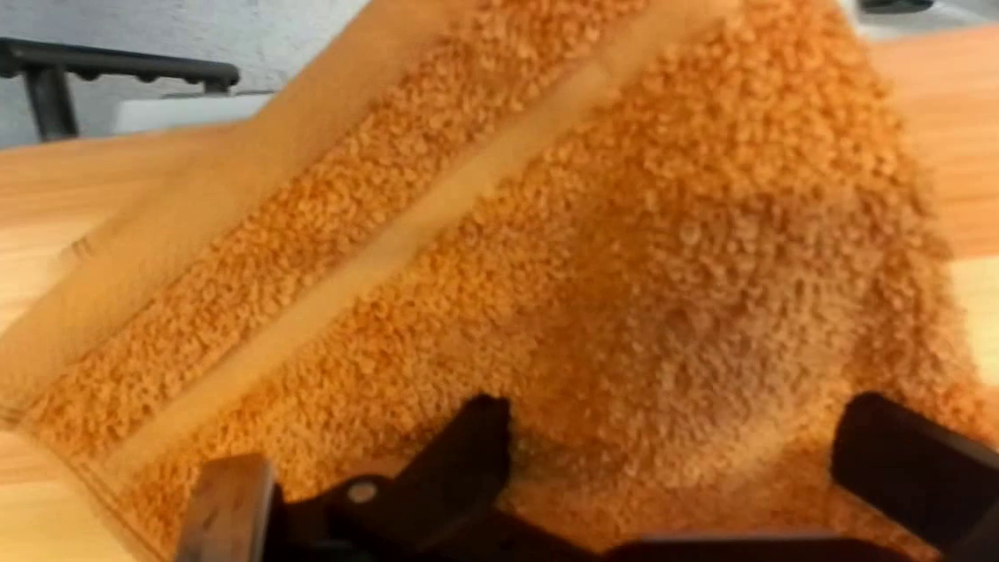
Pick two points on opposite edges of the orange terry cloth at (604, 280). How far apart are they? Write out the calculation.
True size ≈ 18.2 cm
Opposite edges: (47, 293), (948, 273)
Size in the image = √((948 − 47)² + (293 − 273)²) = 901 px
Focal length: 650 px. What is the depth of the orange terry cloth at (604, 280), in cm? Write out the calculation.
Depth = focal length × true size / size in the image = 650 × 18.2 / 901 = 13.1 cm
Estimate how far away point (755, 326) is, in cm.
12.9
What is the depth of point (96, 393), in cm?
14.1
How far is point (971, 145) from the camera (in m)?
0.14
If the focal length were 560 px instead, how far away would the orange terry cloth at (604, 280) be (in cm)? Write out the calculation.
Depth = focal length × true size / size in the image = 560 × 18.2 / 901 = 11.3 cm
